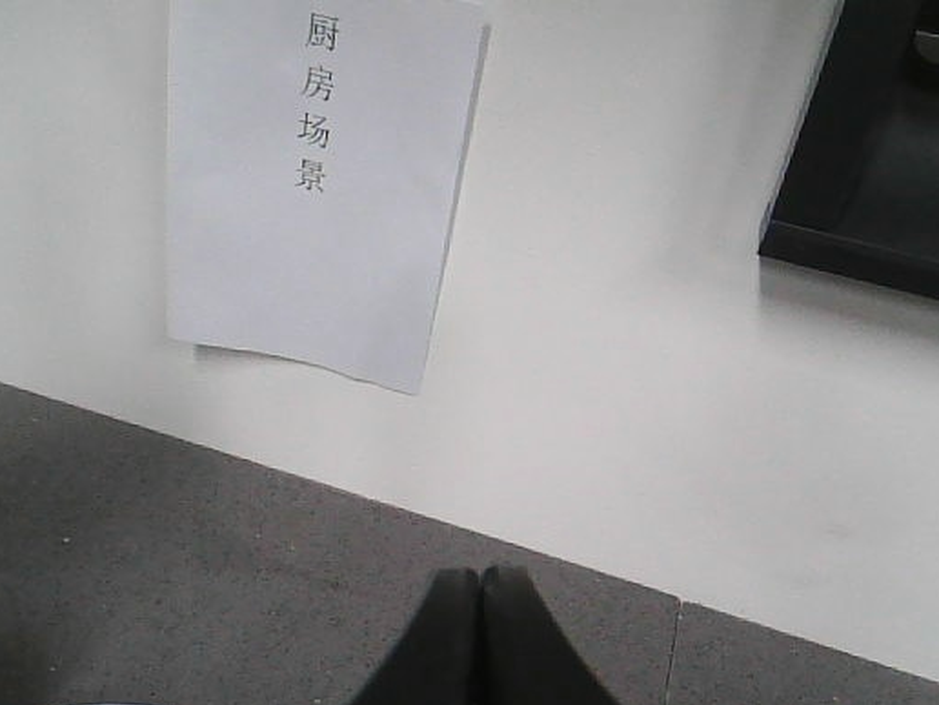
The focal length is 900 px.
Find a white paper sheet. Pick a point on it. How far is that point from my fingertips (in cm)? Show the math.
Where the fingertips would meet: at (484, 635), depth ≈ 12.0 cm
White paper sheet: at (321, 110), depth ≈ 62.3 cm
Ahead = object depth - fingertip depth = 62.3 - 12.0 = 50.3 cm
Right of the fingertips ≈ -11.2 cm
Down from the fingertips ≈ -23.6 cm
Total distance = √(ahead² + right² + down²) = √(50.3² + (-11.2)² + (-23.6)²) = 56.7 cm
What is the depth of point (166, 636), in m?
0.618
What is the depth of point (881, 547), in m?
0.661
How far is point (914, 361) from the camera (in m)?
0.591
